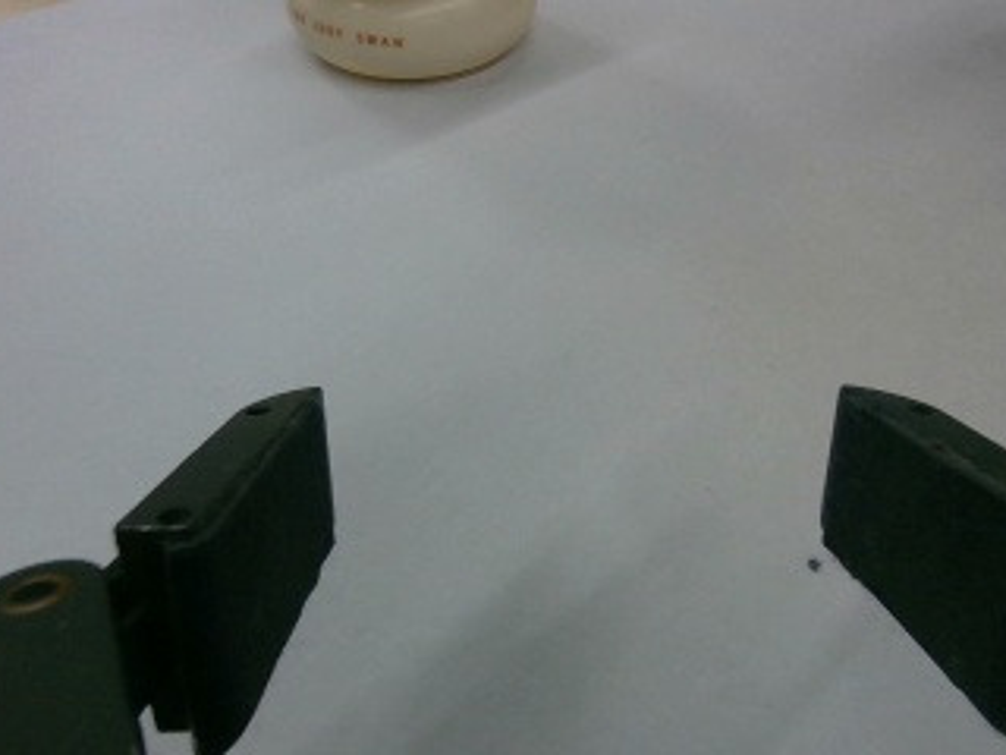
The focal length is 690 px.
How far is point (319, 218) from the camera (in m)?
0.226
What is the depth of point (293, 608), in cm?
8.4
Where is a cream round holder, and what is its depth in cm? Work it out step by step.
Position in the image: (381, 39)
Opposite edges: (303, 39), (520, 39)
Span in the image = 520 - 303 = 217 px
True span ≈ 8.7 cm
Distance from the camera = focal length × true span / span in the image = 690 × 8.7 / 217 = 27.7 cm
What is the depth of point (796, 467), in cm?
16.5
